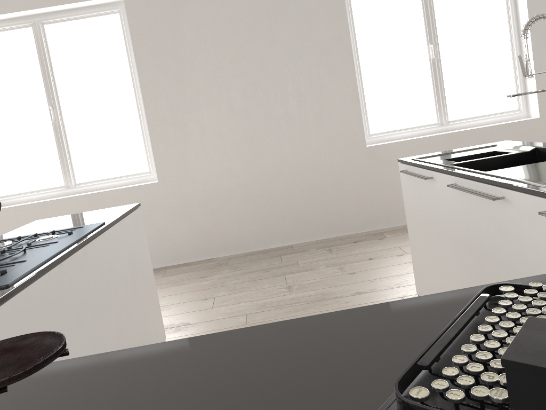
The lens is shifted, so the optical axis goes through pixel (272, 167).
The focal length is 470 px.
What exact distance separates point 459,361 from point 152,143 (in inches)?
168

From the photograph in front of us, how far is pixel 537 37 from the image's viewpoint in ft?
15.0

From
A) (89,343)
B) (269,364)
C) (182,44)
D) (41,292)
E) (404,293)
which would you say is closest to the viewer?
(269,364)

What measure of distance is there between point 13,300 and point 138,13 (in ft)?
12.1

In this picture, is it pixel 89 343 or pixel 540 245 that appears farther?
pixel 89 343

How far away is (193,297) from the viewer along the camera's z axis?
3581 mm

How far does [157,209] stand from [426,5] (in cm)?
333

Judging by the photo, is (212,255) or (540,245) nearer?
(540,245)

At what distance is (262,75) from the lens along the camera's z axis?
14.8ft

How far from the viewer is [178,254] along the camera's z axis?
15.1 feet

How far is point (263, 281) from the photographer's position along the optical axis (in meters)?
3.67

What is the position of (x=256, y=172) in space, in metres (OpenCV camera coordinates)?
(-0.16, 0.05, 4.58)

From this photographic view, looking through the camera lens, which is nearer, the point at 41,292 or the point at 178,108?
the point at 41,292

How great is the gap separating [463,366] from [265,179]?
4071mm

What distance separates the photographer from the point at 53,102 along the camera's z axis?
4.59 metres

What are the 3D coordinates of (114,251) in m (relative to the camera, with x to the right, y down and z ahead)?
(-0.69, 0.37, 2.05)

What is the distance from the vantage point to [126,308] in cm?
208

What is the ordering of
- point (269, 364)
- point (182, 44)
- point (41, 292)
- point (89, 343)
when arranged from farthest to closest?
point (182, 44)
point (89, 343)
point (41, 292)
point (269, 364)

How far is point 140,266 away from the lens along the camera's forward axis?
240 cm

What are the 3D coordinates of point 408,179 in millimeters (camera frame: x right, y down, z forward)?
(721, 63, 2505)

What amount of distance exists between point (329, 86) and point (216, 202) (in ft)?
5.12

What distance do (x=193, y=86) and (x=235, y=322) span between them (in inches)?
92.8

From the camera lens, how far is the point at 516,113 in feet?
15.7
